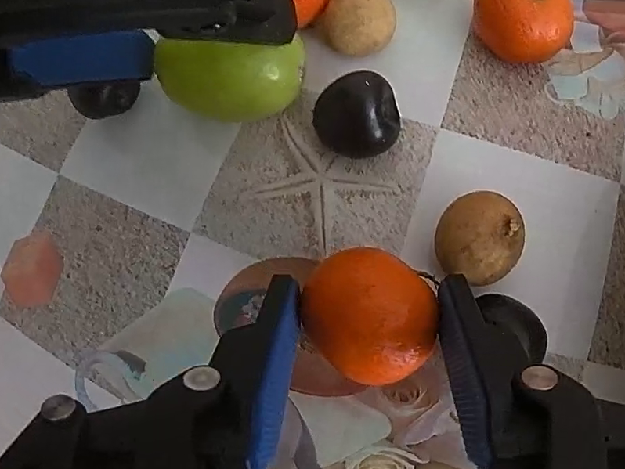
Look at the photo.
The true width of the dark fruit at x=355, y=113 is twenty-seven millimetres.
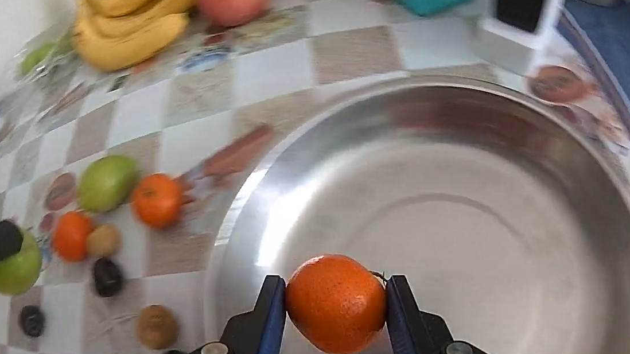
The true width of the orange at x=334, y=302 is thirty-four millimetres.
